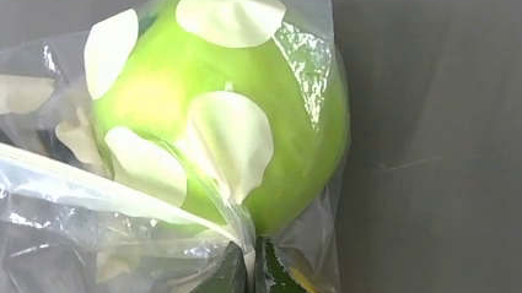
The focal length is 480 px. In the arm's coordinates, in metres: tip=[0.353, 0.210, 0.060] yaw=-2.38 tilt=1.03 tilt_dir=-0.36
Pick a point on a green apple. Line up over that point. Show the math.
Green apple: pixel (229, 117)
Going straight down, the gripper lands at: (300, 240)
Error right in the picture ≈ 0.009 m (measured parallel to the ground, though from here the point appears left of the landing spot)
Error up in the picture ≈ 0.037 m
Picture right, in the arm's axes = (cos(yaw), sin(yaw)) = (cos(-2.38), sin(-2.38)) = (-0.724, -0.690)
Picture up, in the arm's axes = (-sin(yaw), cos(yaw)) = (0.690, -0.724)
Move = error right × picture right + error up × picture up = 0.009 × (-0.724, -0.690) + 0.037 × (0.690, -0.724) = (0.019, -0.033) m
New position = tip + move = (0.353, 0.210) + (0.019, -0.033) = (0.372, 0.177) m
Distance to move = √(0.019² + (-0.033)²) = 0.038 m
Lined up before moving (within 0.02 m)? 0.038 ≥ 0.02, so no
